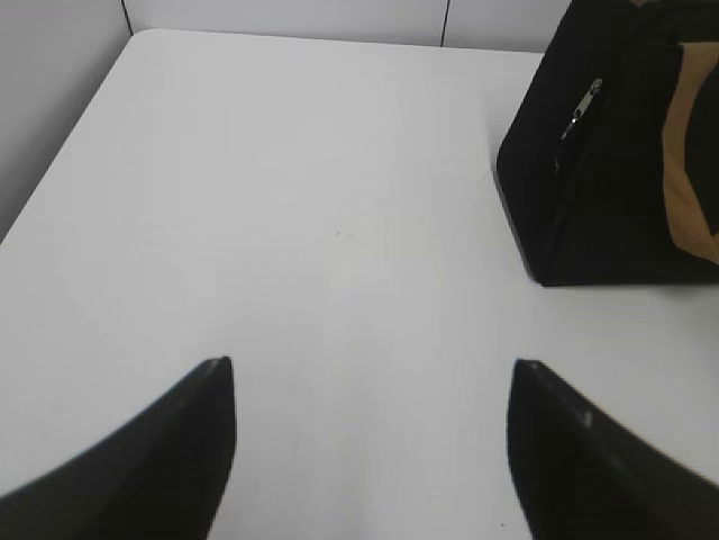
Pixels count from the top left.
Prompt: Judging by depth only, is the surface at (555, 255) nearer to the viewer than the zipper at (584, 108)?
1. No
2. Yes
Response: 1

